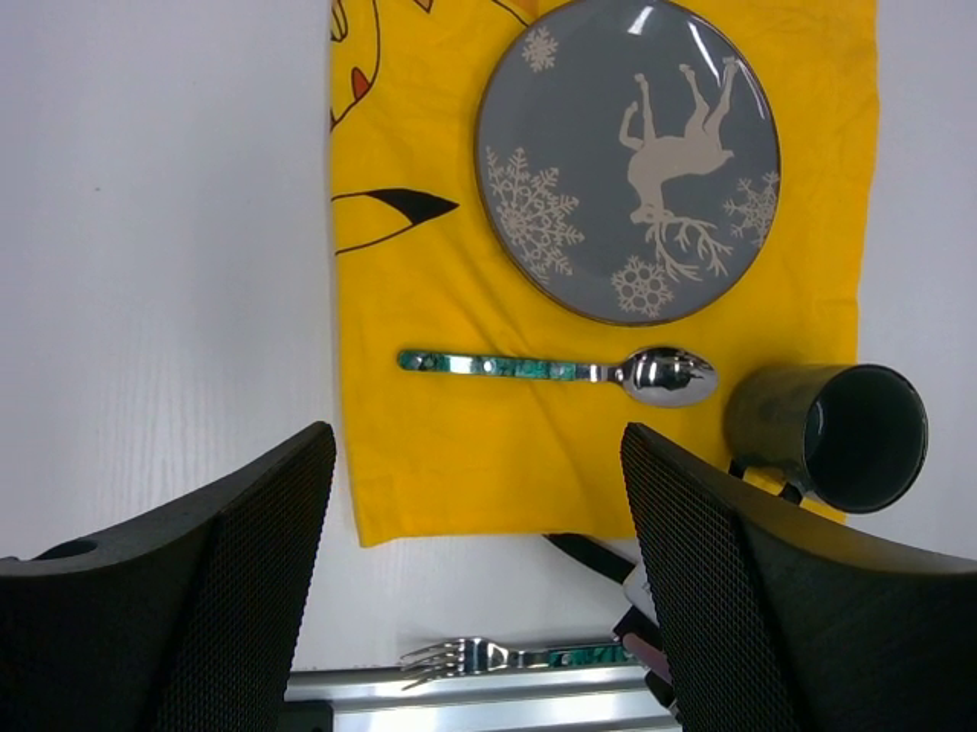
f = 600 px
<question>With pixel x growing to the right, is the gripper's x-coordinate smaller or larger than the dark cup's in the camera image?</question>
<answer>smaller</answer>
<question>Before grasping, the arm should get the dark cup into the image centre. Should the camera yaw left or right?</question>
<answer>right</answer>
